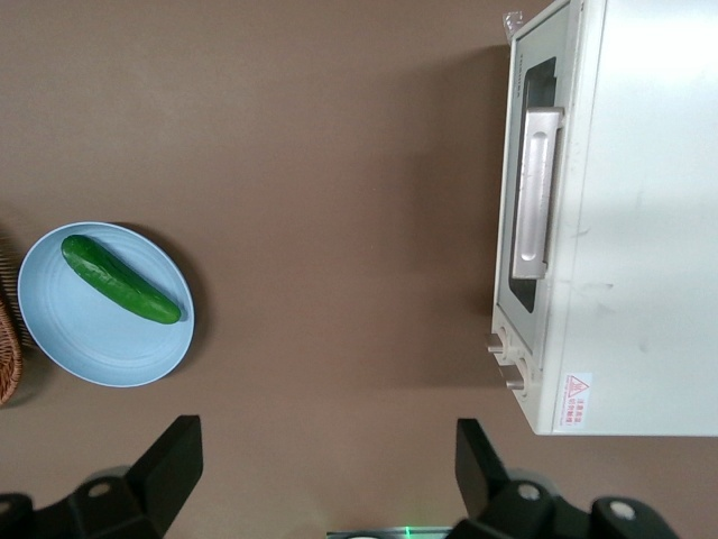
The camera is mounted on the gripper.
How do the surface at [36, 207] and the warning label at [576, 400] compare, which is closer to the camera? the warning label at [576, 400]
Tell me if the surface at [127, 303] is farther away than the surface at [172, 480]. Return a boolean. true
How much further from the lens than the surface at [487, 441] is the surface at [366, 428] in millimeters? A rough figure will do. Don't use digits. five hundred two millimetres
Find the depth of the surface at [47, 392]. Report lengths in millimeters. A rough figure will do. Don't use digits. six hundred fifteen millimetres
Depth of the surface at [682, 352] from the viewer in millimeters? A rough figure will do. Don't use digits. three hundred fifty-one millimetres
